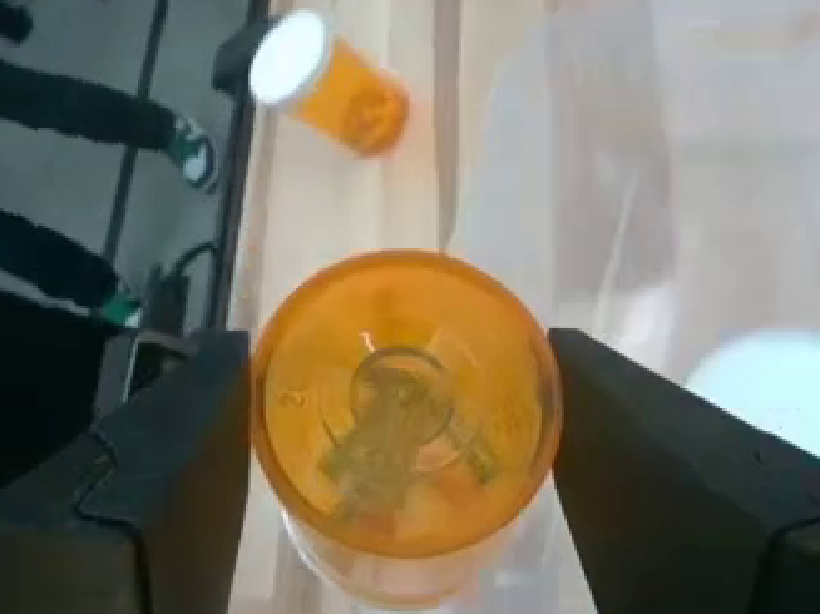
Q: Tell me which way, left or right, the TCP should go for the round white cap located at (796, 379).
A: right
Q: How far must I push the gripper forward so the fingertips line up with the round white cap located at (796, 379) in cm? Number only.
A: 5.2
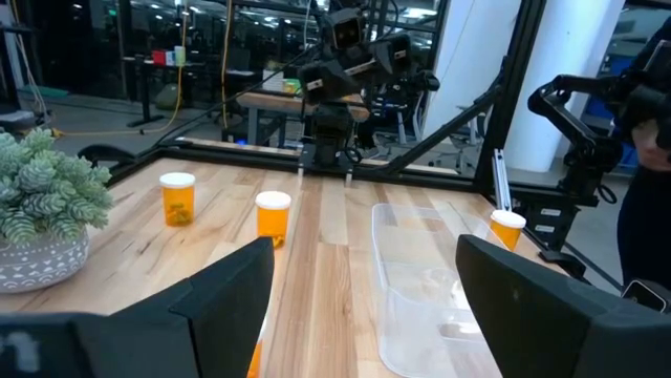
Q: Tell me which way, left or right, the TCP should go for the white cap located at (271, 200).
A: left
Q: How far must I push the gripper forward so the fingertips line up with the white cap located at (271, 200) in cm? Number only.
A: 33.3
